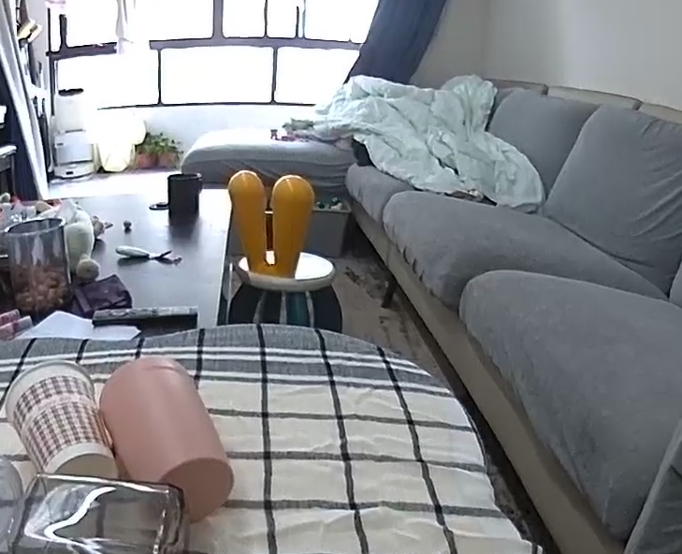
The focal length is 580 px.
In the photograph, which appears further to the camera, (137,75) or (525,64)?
(137,75)

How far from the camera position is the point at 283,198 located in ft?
4.419

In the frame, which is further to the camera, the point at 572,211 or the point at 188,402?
the point at 572,211

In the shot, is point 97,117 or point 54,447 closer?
point 54,447

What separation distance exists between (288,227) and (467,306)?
47.6cm

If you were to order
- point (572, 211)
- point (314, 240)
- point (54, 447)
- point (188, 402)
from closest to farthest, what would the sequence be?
point (54, 447), point (188, 402), point (572, 211), point (314, 240)

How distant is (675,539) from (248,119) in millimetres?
4531

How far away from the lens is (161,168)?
4501 millimetres

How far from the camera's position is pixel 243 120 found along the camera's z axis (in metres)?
4.605

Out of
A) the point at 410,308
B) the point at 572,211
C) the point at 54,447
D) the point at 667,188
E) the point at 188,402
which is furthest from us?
the point at 410,308

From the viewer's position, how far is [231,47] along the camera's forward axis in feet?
14.361

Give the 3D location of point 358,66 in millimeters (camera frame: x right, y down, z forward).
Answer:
(129, -1220, 3171)

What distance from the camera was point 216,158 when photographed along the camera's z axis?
2.460 m

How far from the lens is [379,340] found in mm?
1701

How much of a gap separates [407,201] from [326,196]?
31.98 inches

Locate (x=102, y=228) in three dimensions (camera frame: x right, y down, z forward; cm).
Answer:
(-52.8, -13.0, 123.3)

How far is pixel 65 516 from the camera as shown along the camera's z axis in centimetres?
26.5

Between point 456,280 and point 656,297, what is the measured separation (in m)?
0.557

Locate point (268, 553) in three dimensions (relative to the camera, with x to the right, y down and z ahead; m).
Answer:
(-0.042, 0.165, 0.316)

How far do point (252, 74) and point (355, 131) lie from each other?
7.900 feet

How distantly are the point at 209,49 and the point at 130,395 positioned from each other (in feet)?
14.868

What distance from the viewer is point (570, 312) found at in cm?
98.2

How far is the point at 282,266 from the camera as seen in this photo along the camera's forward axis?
145.3 cm
